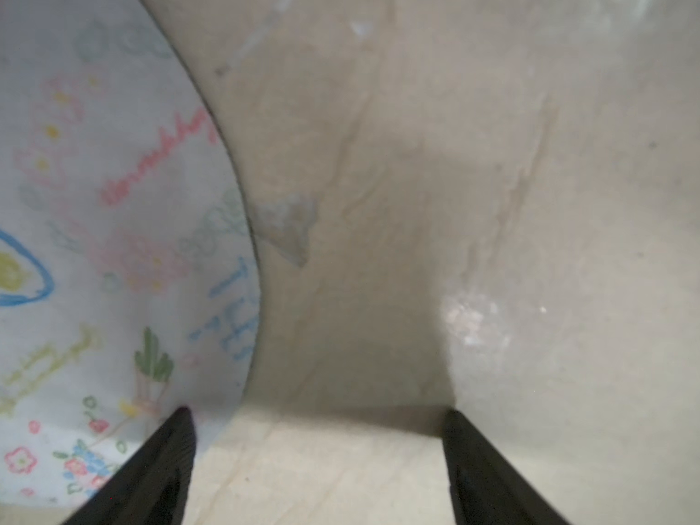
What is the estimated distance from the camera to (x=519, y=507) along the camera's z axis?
70 millimetres

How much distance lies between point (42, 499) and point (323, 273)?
12.7cm

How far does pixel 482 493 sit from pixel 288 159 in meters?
0.09

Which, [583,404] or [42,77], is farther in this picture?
[583,404]

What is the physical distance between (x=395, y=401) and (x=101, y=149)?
9.3cm

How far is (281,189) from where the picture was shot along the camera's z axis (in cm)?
6.8

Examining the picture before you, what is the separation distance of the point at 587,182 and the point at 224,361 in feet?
0.32

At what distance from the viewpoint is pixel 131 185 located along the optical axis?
6.6 cm

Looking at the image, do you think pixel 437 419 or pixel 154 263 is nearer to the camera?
pixel 154 263

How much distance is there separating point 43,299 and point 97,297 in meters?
0.01

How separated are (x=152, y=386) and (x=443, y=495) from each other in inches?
3.82

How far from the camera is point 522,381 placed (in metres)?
0.09

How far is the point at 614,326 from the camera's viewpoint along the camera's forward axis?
0.08m

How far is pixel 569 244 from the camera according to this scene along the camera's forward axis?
74 mm

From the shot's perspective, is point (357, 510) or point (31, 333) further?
point (357, 510)

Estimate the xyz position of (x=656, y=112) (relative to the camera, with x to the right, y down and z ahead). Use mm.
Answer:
(62, -28, 64)

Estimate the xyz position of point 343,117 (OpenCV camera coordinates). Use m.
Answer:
(-0.002, -0.028, 0.063)

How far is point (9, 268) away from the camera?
72 mm

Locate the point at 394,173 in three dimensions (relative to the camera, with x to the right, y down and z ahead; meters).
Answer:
(0.009, -0.018, 0.068)

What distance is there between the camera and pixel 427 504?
0.11 metres

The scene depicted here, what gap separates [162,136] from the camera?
0.06 meters
